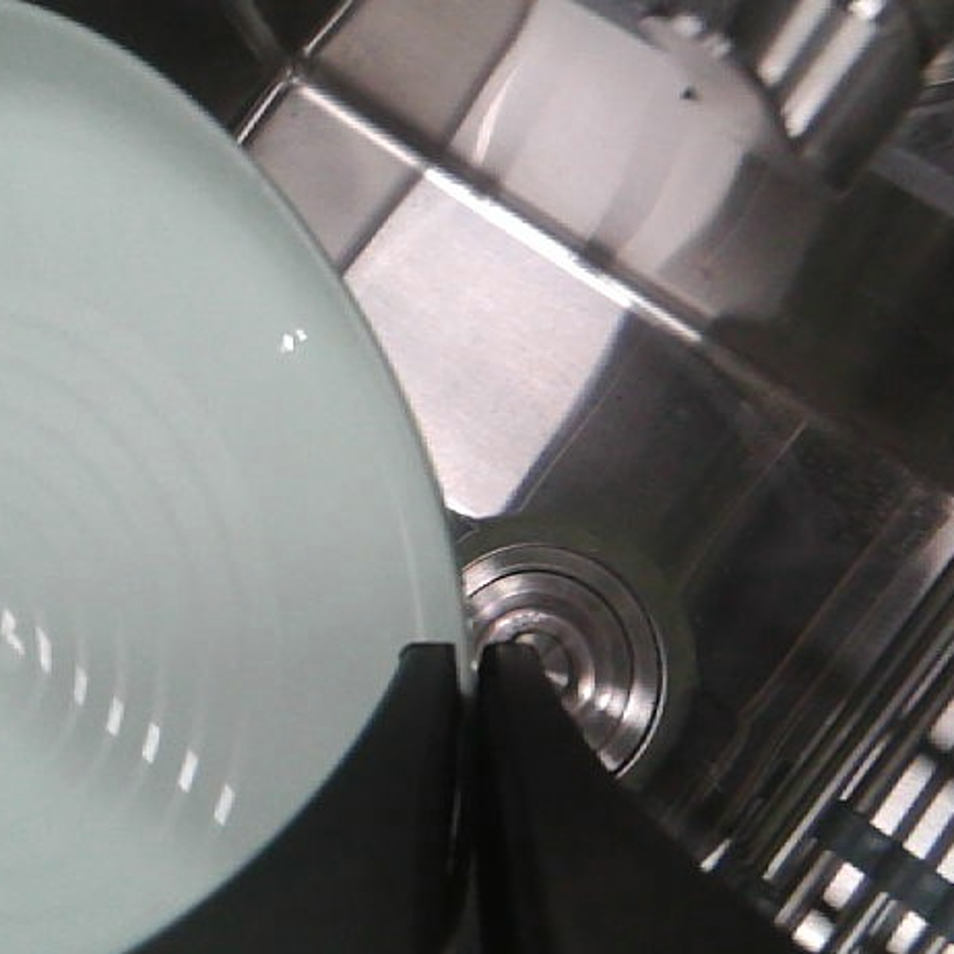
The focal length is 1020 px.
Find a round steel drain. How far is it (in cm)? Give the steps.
Location: (544, 597)
Edges: (482, 555), (658, 712)
Apparent size = sqrt((658 - 482)^2 + (712 - 555)^2) = 236 px
Actual size: about 10.4 cm
Distance from the camera = focal length * actual size / apparent size = 1020 * 10.4 / 236 = 44.9 cm
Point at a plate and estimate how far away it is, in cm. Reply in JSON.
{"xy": [131, 548], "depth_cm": 14.4}
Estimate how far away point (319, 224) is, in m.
0.52
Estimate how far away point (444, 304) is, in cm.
50.0
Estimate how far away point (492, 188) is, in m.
0.48
